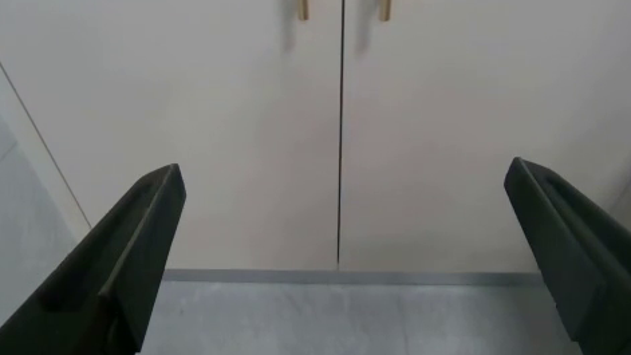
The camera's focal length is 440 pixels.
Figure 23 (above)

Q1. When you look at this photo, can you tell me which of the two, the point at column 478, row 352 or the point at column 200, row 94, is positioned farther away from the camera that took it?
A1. The point at column 478, row 352

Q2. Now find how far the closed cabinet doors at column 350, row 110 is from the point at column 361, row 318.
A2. About 42.3 cm

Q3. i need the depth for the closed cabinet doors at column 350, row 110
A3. About 51.2 cm

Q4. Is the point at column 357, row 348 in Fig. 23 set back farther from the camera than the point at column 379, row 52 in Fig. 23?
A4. Yep

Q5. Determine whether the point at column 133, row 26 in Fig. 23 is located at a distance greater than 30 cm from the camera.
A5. Yep

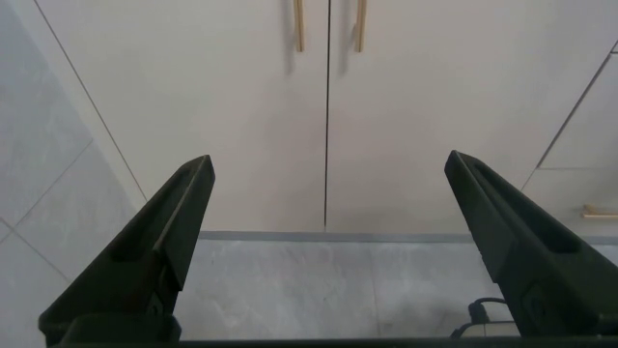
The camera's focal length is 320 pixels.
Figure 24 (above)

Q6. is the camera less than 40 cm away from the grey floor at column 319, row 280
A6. Nope

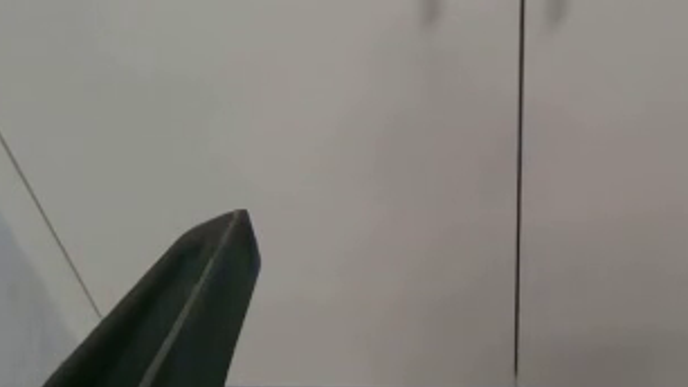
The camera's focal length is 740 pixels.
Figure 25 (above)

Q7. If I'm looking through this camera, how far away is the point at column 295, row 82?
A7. About 51.3 cm

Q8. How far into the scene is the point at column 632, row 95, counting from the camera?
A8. About 47.6 cm

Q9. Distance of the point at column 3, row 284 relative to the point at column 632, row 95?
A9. About 51.2 cm

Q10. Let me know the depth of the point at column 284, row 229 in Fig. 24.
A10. About 72.1 cm

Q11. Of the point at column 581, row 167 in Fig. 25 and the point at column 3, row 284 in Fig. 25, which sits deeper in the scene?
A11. The point at column 3, row 284 in Fig. 25

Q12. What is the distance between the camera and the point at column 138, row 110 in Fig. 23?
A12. About 51.5 cm

